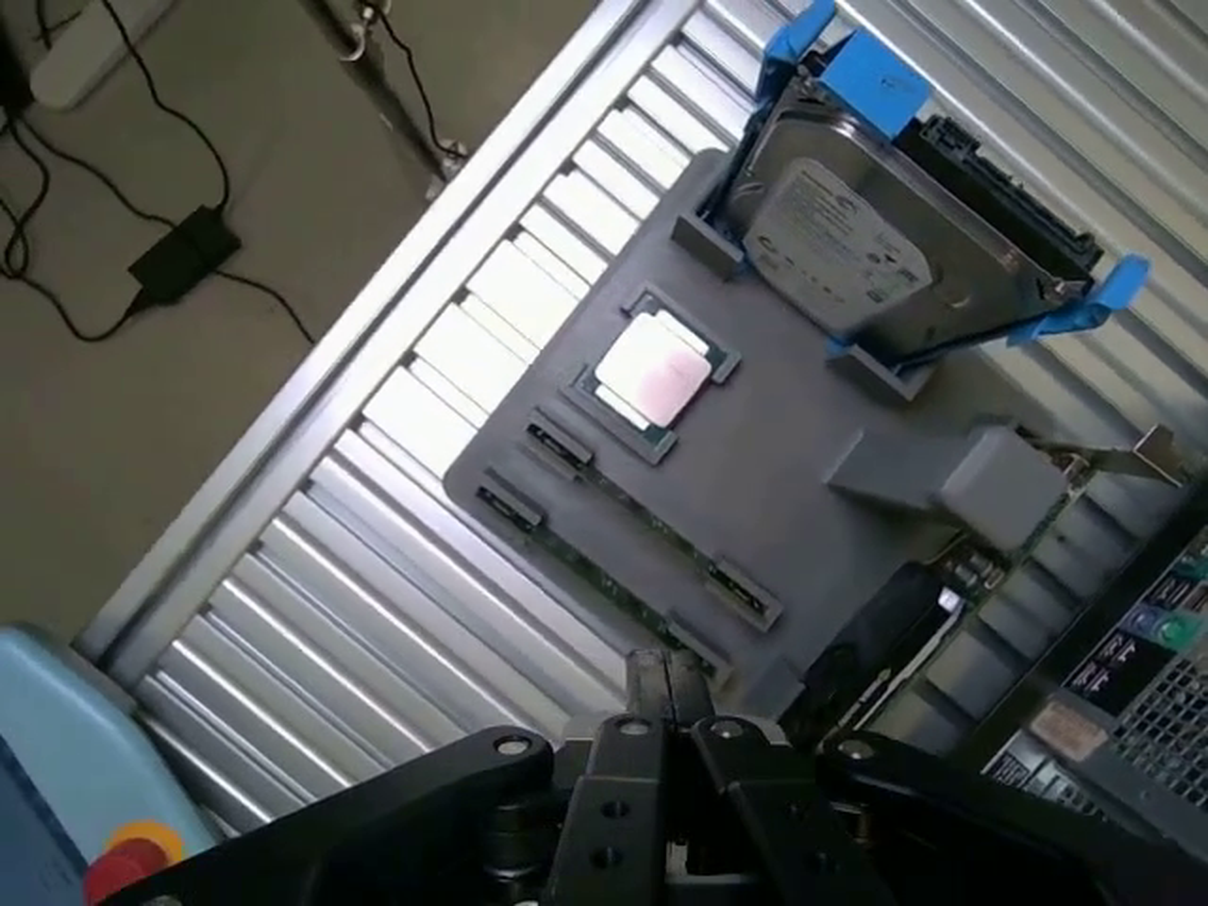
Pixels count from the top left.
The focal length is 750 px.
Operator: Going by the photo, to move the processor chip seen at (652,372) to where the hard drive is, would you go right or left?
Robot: right
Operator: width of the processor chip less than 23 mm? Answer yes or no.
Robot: no
